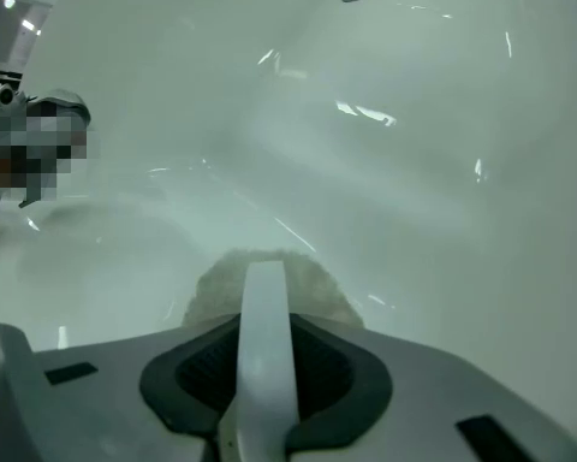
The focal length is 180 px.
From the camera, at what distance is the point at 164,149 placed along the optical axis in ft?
1.078

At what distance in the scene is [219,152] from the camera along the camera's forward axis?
0.355 meters

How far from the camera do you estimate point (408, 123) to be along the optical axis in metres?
0.207

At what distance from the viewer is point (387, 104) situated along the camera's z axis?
21.6 centimetres

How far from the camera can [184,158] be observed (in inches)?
13.77

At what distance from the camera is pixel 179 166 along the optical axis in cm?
35.1
